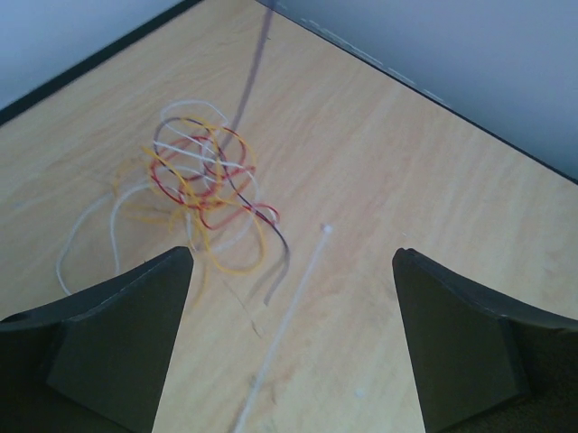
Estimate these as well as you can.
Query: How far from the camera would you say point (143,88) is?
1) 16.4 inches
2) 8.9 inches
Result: 1) 16.4 inches
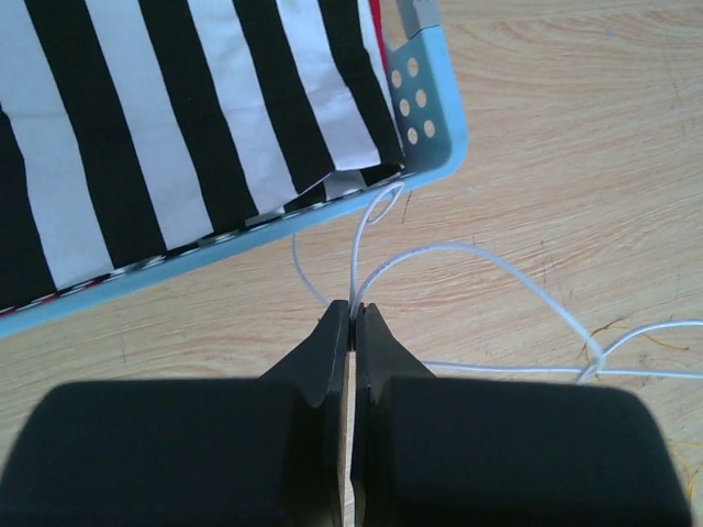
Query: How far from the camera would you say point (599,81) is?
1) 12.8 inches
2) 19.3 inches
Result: 1) 12.8 inches
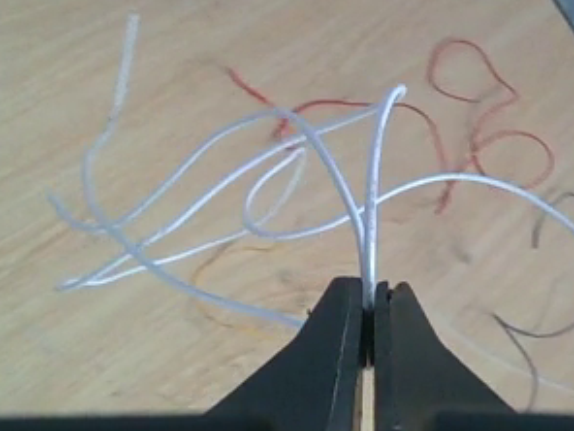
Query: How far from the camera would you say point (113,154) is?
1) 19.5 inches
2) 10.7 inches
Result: 1) 19.5 inches
